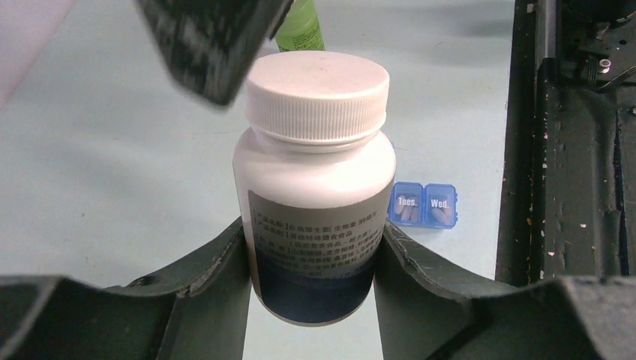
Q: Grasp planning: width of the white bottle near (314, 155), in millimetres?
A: About 45 millimetres across.
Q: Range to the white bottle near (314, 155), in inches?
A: Around 3.2 inches.
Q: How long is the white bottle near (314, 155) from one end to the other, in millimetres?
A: About 91 millimetres, I think.
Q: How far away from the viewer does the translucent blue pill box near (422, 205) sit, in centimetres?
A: Maybe 29.4 centimetres.
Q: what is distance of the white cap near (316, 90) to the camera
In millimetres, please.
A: Close to 75 millimetres.
